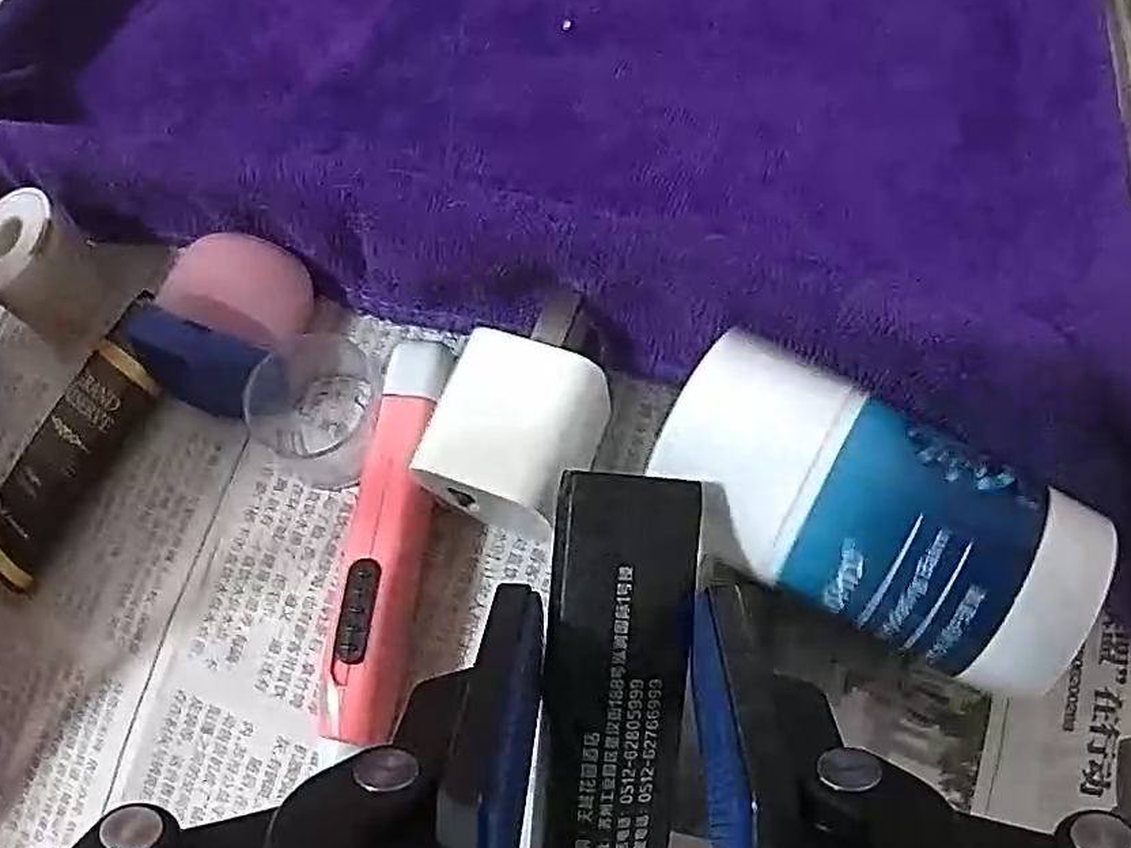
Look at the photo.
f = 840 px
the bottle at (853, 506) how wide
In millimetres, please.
31 millimeters.
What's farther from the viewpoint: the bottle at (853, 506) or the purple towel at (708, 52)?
The purple towel.
